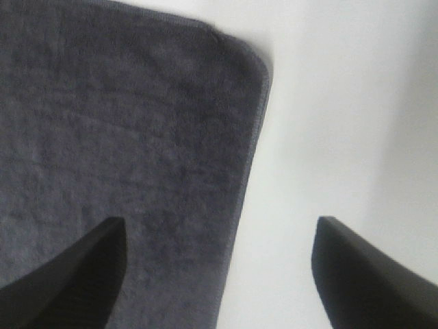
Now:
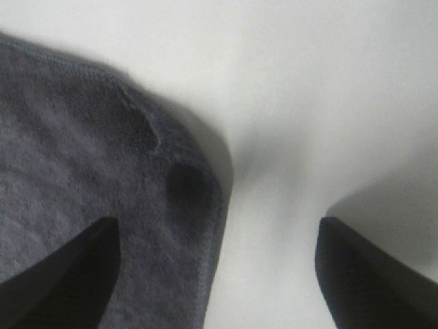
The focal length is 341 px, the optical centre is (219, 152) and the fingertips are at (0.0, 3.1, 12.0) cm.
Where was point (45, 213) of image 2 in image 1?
[145, 116]
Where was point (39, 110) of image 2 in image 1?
[151, 47]
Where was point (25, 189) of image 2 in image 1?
[130, 102]
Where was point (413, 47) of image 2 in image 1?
out of view
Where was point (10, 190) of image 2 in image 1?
[117, 105]
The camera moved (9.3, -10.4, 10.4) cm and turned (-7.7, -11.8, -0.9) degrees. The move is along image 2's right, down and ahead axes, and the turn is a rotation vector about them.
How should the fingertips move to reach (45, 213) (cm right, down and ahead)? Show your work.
In image 1: (145, 116)
Lens distortion: small
Corrected for the turn = (145, 116) rotated by (7.7, 11.8, 0.9) degrees = (217, 69)
Parallax in x = 217 - 45 = 172 px
Pixels from centre = 217 - 219 = -2 px
Depth = (focal length * move right - pixels from centre * move ahead) / parallax = (341 * 9.3 - (-2) * 10.4) / 172 = (3171.3 - (-20.8)) / 172 = 3192.1 / 172 = 18.6 cm
Right of the camera = (x - centre x) * depth / focal length = (45 - 219) * 18.6 / 341 = -9.5 cm
Down from the camera = (y - centre y) * depth / focal length = (213 - 152) * 18.6 / 341 = 3.3 cm
From the fingertips = (right, down, depth) - fingertips = (-9.5, 3.3, 18.6) - (0.0, 3.1, 12.0) = (-9.5, 0.2, 6.6) cm
Is that point where the fingertips would close? no
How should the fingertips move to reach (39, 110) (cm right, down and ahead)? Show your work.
In image 1: (151, 47)
Lens distortion: small
Corrected for the turn = (151, 47) rotated by (7.7, 11.8, 0.9) degrees = (223, -4)
Parallax in x = 223 - 39 = 184 px
Pixels from centre = 223 - 219 = 4 px
Depth = (focal length * move right - pixels from centre * move ahead) / parallax = (341 * 9.3 - 4 * 10.4) / 184 = (3171.3 - 41.6) / 184 = 3129.7 / 184 = 17.0 cm
Right of the camera ≈ -8.8 cm
Down from the camera ≈ -2.1 cm
From the fingertips = (right, down, depth) - fingertips = (-8.8, -2.1, 17.0) - (0.0, 3.1, 12.0) = (-8.8, -5.2, 5.0) cm
Is that point where the fingertips would close? no
